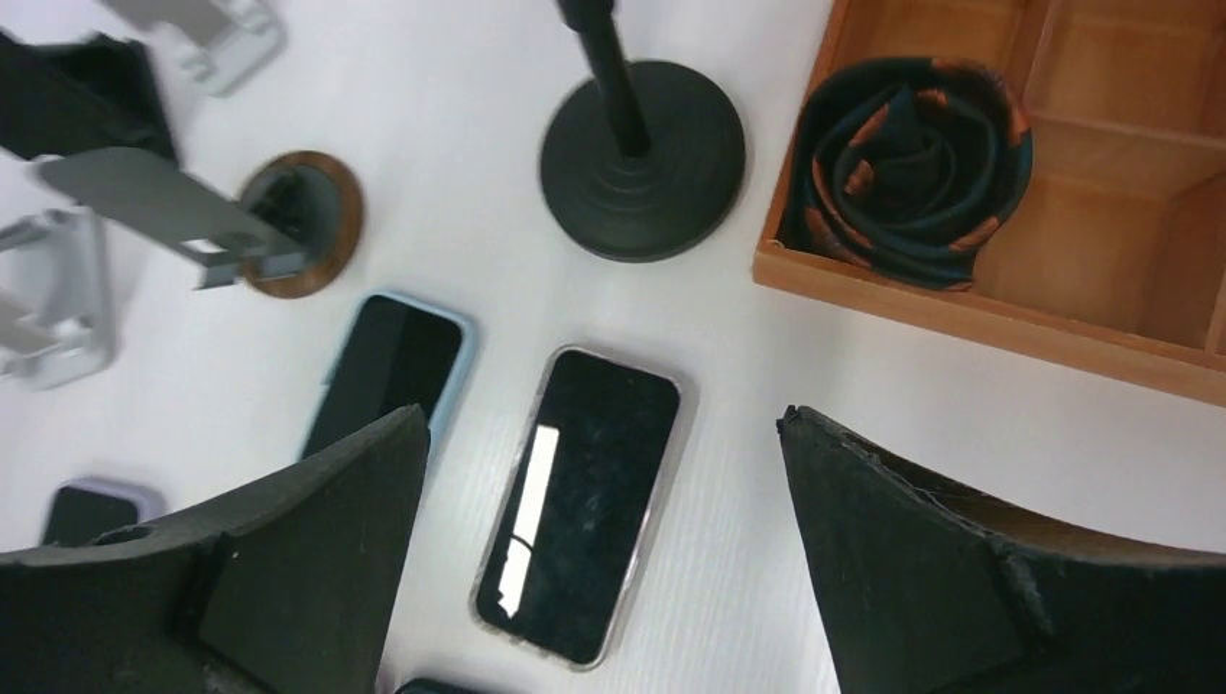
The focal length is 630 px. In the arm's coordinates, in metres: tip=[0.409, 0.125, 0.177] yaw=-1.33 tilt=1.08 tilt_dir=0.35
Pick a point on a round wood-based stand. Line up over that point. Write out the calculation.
Round wood-based stand: at (330, 234)
Going straight down, the gripper lands at: (672, 442)
Offset right in the picture ~ -0.196 m
Offset up in the picture ~ 0.121 m
Picture right, in the arm's axes = (cos(yaw), sin(yaw)) = (cos(-1.33), sin(-1.33)) = (0.238, -0.971)
Picture up, in the arm's axes = (-sin(yaw), cos(yaw)) = (0.971, 0.238)
Move = offset right * picture right + offset up * picture up = -0.196 * (0.238, -0.971) + 0.121 * (0.971, 0.238) = (0.071, 0.219) m
Target = tip + move = (0.409, 0.125) + (0.071, 0.219) = (0.480, 0.344) m
Length of the move = sqrt(0.071**2 + 0.219**2) = 0.230 m
Lined up before the move (within 0.02 m)? 0.230 >= 0.02, so no
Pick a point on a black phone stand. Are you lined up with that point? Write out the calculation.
Black phone stand: at (645, 138)
Going straight down, the gripper lands at: (672, 442)
Offset right in the picture ~ -0.008 m
Offset up in the picture ~ 0.149 m
Picture right, in the arm's axes = (cos(yaw), sin(yaw)) = (cos(-1.33), sin(-1.33)) = (0.238, -0.971)
Picture up, in the arm's axes = (-sin(yaw), cos(yaw)) = (0.971, 0.238)
Move = offset right * picture right + offset up * picture up = -0.008 * (0.238, -0.971) + 0.149 * (0.971, 0.238) = (0.143, 0.043) m
Target = tip + move = (0.409, 0.125) + (0.143, 0.043) = (0.552, 0.168) m
Length of the move = sqrt(0.143**2 + 0.043**2) = 0.149 m
Lined up (within 0.02 m)? 0.149 >= 0.02, so no
